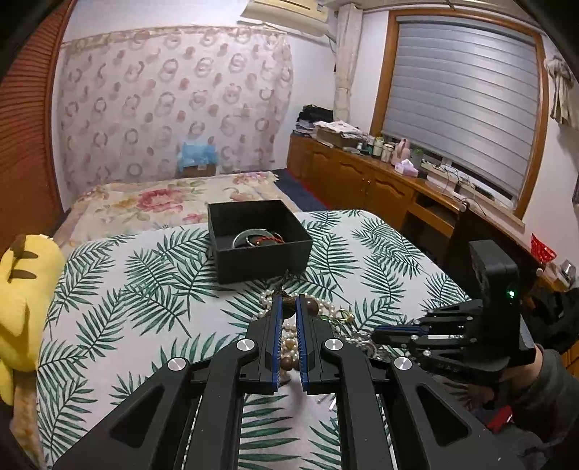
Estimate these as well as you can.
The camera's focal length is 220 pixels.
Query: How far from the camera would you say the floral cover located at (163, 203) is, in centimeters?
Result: 103.0 centimeters.
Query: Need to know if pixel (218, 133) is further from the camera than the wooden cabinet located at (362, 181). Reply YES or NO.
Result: YES.
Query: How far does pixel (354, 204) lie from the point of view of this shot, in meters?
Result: 1.685 meters.
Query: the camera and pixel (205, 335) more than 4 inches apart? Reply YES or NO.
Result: YES.
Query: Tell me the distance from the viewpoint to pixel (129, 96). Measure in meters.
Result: 1.212 meters.
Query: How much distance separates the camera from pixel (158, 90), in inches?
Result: 52.7 inches.
